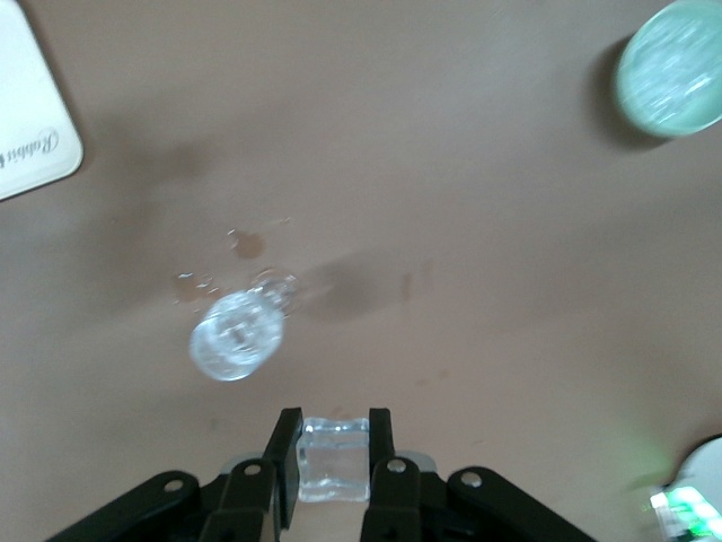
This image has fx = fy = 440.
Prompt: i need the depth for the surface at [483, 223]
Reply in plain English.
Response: Around 55.3 centimetres.

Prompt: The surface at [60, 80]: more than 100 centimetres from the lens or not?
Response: no

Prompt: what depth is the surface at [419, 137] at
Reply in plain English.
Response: 53.4 centimetres from the camera.

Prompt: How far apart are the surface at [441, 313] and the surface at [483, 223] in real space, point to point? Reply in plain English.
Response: Close to 12.9 centimetres.

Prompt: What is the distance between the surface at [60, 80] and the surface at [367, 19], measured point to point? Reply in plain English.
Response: They're about 38.4 centimetres apart.

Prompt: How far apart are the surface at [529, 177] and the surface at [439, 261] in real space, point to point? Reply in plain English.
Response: Just about 15.1 centimetres.

